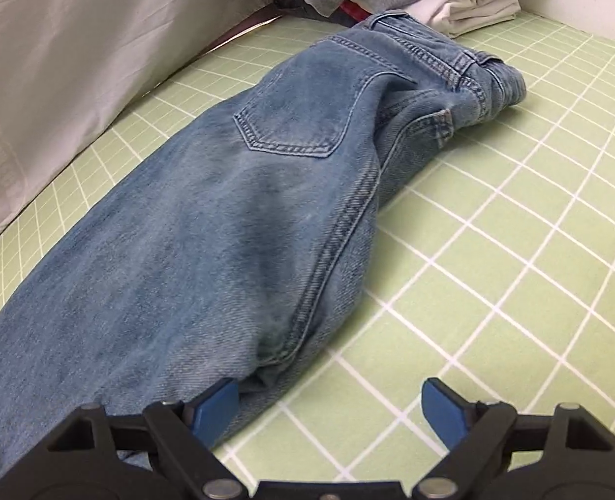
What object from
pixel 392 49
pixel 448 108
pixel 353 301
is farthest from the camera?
pixel 392 49

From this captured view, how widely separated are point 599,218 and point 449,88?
0.454ft

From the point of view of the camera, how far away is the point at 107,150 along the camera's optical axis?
406 mm

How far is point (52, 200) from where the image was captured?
384 mm

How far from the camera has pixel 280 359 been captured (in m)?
0.170

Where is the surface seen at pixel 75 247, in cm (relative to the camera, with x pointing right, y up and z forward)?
(-19.9, 0.8, 27.0)

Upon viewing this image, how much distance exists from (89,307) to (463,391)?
0.243 m

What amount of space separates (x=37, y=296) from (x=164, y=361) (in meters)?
0.178

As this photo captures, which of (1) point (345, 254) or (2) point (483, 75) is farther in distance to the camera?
(2) point (483, 75)

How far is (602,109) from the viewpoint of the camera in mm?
249

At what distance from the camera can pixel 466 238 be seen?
0.665 ft

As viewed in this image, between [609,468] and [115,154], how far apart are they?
0.475 metres

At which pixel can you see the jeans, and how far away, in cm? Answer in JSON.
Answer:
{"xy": [207, 226], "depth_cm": 19.6}

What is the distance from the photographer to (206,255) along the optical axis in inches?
7.44

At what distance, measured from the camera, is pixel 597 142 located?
0.739ft

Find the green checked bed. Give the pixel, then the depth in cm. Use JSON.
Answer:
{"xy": [546, 257], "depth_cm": 18.2}

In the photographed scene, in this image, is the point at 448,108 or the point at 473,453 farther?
the point at 448,108

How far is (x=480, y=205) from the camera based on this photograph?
0.702ft

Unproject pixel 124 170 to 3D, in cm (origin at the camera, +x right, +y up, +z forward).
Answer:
(-19.5, 8.9, 35.4)
